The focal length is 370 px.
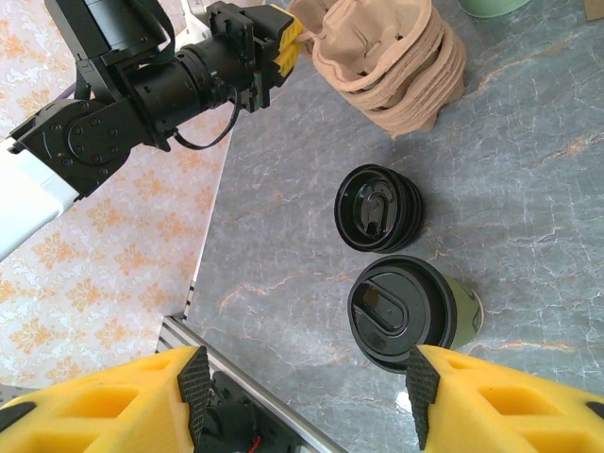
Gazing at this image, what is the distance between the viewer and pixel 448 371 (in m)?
0.074

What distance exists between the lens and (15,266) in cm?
56.4

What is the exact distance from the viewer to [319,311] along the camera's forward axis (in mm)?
477

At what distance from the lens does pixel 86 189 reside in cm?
27.8

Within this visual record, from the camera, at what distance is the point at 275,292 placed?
540mm

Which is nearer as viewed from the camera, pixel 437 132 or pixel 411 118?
pixel 411 118

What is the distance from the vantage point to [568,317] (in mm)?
298

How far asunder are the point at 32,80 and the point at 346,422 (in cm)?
64.2

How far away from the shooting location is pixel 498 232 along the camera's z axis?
345mm

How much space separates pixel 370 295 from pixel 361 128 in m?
0.261

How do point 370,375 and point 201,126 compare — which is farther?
point 201,126

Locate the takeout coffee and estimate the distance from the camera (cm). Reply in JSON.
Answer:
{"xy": [406, 310], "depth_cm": 26.7}

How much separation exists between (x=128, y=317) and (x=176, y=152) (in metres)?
0.330

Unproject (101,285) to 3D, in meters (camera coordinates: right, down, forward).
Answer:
(-0.367, 0.111, 0.658)

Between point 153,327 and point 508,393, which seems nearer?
point 508,393

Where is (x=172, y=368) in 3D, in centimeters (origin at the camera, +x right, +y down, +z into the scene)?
(-2.8, 3.0, 7.6)

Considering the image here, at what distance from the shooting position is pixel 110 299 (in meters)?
0.673

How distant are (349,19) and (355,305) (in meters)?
0.273
